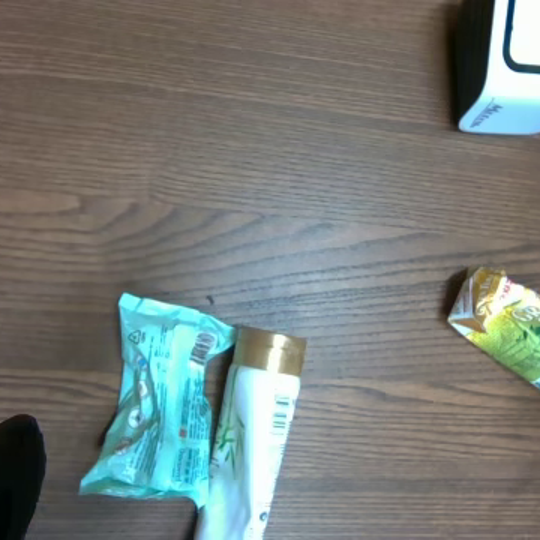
- How far ahead of the fingertips, along the gripper's axis, is the teal packet located at [150, 465]? I need it in m. Answer in JSON.
- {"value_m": 0.148}
- How much do I need to move up or down, in my own frame, to center the gripper on the teal packet located at [150, 465]? I need it in m. Answer in JSON. Positive means up.
- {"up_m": -0.171}
- Relative to where the hand is now, is the teal packet located at [150, 465] left or right? Answer in JSON.
- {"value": "left"}
